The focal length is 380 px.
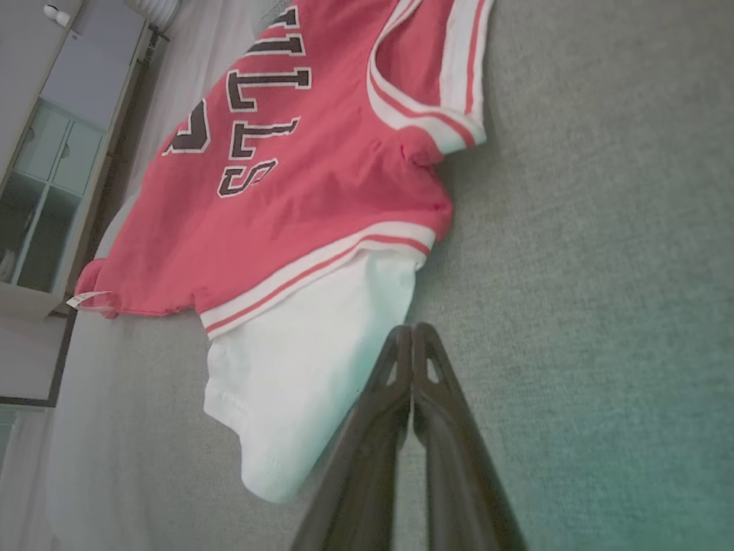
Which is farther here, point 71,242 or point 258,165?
point 71,242

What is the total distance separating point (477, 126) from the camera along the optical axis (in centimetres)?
14.0

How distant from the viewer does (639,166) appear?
0.114m

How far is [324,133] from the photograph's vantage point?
0.221 meters

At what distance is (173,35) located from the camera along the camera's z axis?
277.7cm

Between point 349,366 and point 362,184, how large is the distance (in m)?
0.080

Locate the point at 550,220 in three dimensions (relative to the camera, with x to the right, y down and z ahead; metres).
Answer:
(0.065, -0.020, 0.129)

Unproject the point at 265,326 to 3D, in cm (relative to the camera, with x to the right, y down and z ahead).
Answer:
(-5.6, 2.9, 21.5)

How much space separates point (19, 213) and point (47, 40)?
1326mm

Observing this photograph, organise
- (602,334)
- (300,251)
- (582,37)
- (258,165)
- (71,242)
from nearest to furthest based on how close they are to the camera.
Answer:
(602,334) < (582,37) < (300,251) < (258,165) < (71,242)

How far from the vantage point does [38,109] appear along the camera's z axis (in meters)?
2.032

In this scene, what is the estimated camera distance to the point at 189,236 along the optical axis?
1.024 ft

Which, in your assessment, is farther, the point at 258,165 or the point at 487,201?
the point at 258,165

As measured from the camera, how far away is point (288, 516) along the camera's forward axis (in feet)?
0.608

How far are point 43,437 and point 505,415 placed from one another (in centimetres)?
254.0

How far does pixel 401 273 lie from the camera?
6.11 inches

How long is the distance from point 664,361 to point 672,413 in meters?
0.015

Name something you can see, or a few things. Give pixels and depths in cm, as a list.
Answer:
- pale cabinet (33, 206): 199.9 cm
